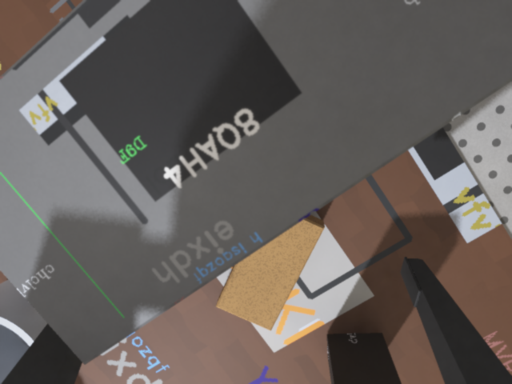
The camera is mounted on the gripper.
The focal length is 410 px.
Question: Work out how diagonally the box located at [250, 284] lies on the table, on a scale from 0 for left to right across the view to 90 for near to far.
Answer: 66°

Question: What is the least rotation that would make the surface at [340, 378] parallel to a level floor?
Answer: 90°

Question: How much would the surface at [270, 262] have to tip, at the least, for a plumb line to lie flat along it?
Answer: 90°

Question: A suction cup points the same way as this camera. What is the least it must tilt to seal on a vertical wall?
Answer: 76°

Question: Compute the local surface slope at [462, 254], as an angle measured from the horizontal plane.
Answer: 0°

